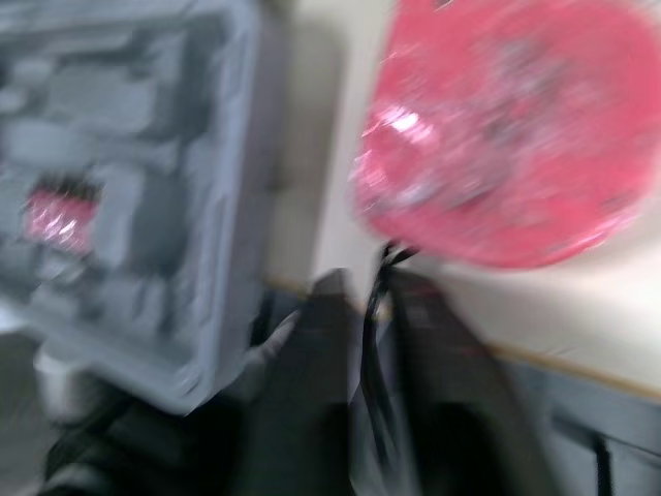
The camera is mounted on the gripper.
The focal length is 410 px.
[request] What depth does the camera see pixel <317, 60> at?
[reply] 111 mm
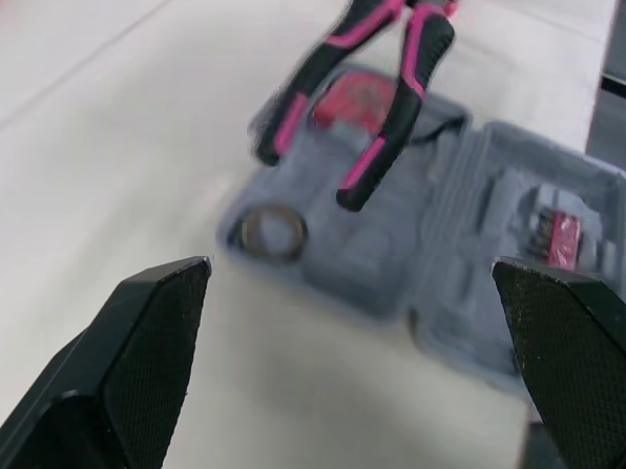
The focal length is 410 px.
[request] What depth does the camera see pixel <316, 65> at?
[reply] 180 mm
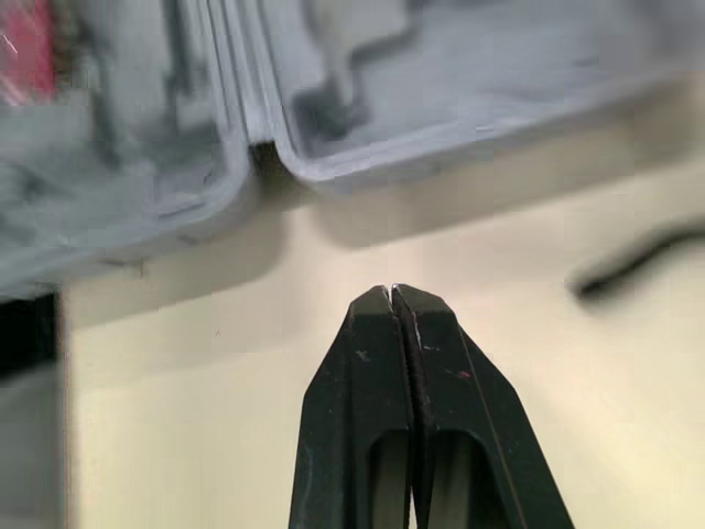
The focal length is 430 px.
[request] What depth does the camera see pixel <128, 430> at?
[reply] 126 mm
